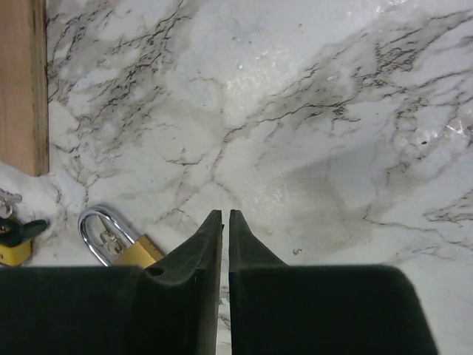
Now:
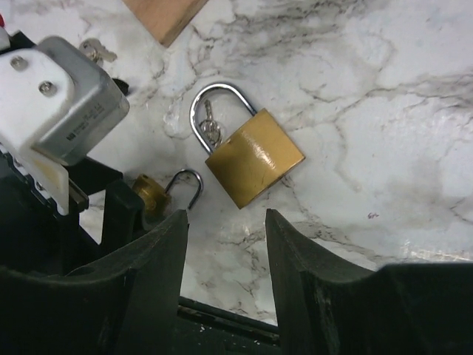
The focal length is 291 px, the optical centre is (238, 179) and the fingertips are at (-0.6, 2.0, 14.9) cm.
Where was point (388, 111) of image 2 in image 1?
[252, 148]
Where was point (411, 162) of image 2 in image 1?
[302, 188]
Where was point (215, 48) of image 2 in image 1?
[82, 155]
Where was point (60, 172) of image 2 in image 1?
out of view
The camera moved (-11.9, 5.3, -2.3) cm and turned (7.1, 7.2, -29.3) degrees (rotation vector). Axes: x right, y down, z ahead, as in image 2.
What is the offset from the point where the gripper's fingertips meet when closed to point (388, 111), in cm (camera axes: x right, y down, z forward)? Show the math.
Same point in image 1: (252, 148)
Lens distortion: small
Corrected for the turn = (252, 148) rotated by (-7.1, -7.2, 29.3) degrees = (221, 184)
Disparity in x = 221 - 388 = -167 px
Pixels from centre = 221 - 238 = -17 px
Depth = (focal length × move right - pixels from centre × move ahead) / disparity = (291 × (-11.9) - (-17) × (-2.3)) / (-167) = (-3462.9 - 39.1) / (-167) = -3502 / (-167) = 21.0 cm
Right of the camera = (x - centre x) × depth / focal length = (388 - 238) × 21.0 / 291 = 10.8 cm
Down from the camera = (y - centre y) × depth / focal length = (111 - 179) × 21.0 / 291 = -4.9 cm
Offset = (right, down, depth) - fingertips = (10.8, -4.9, 21.0) - (-0.6, 2.0, 14.9) = (11.4, -6.9, 6.1) cm
Between the fingers? no
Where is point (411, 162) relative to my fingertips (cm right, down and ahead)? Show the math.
Same point in image 1: (302, 188)
Lens distortion: small
Corrected for the turn = (302, 188) rotated by (-7.1, -7.2, 29.3) degrees = (245, 244)
Disparity in x = 245 - 411 = -166 px
Pixels from centre = 245 - 238 = 7 px
Depth = (focal length × move right - pixels from centre × move ahead) / disparity = (291 × (-11.9) - 7 × (-2.3)) / (-166) = (-3462.9 - (-16.1)) / (-166) = -3446.8 / (-166) = 20.8 cm
Right of the camera = (x - centre x) × depth / focal length = (411 - 238) × 20.8 / 291 = 12.4 cm
Down from the camera = (y - centre y) × depth / focal length = (162 - 179) × 20.8 / 291 = -1.2 cm
Offset = (right, down, depth) - fingertips = (12.4, -1.2, 20.8) - (-0.6, 2.0, 14.9) = (13.0, -3.2, 5.9) cm
Between the fingers? no
